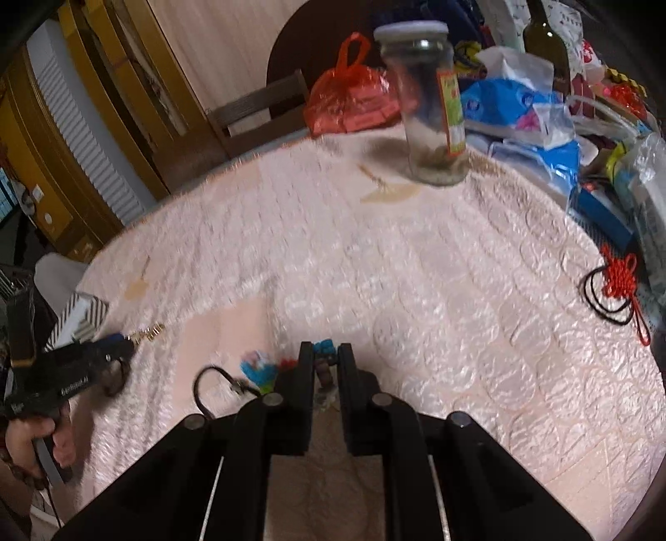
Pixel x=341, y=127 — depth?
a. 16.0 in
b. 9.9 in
a. 16.0 in
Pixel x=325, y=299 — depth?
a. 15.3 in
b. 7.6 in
b. 7.6 in
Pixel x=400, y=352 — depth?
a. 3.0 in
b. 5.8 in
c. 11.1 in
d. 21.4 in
b. 5.8 in
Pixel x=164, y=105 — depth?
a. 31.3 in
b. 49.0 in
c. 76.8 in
a. 31.3 in
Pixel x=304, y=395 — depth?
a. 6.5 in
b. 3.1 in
b. 3.1 in
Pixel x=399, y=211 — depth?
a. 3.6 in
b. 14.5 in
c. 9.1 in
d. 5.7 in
c. 9.1 in
